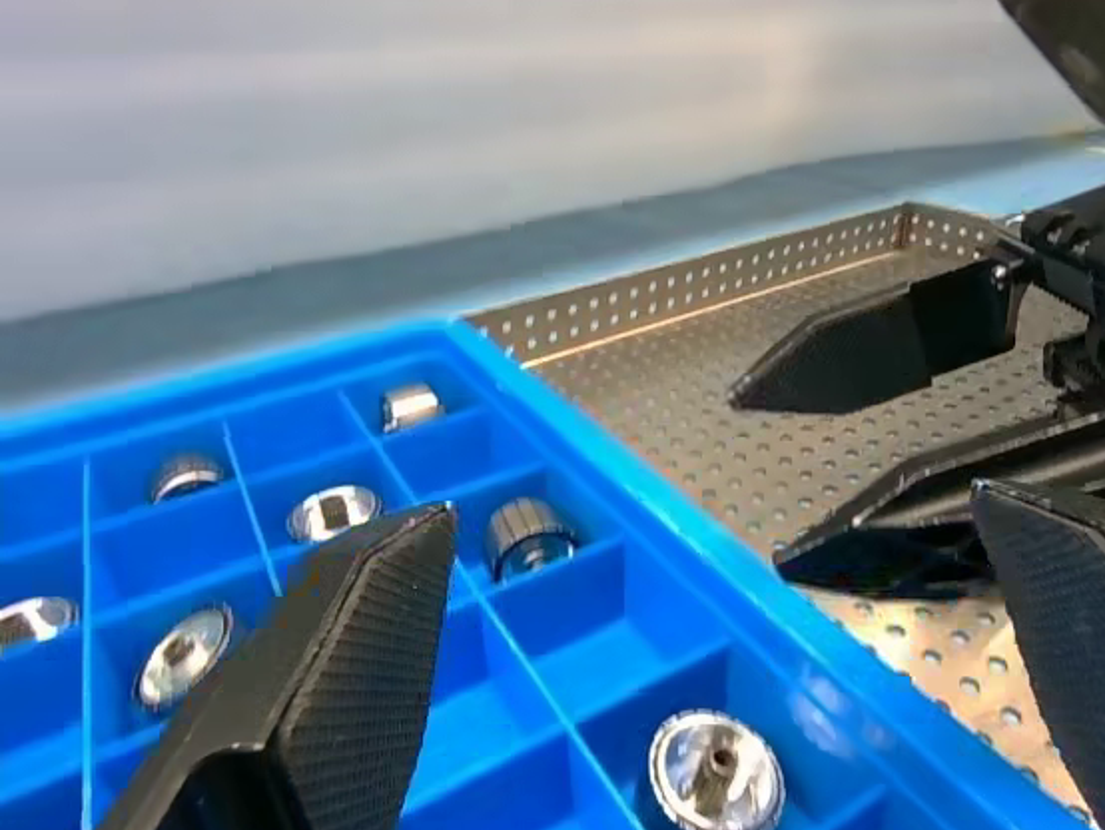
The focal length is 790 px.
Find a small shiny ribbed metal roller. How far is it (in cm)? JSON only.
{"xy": [525, 539], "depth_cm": 26.2}
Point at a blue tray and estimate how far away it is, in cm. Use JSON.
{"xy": [565, 663], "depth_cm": 25.2}
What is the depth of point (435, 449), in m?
0.33
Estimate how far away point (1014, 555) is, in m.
0.10
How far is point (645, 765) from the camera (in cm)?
19.4
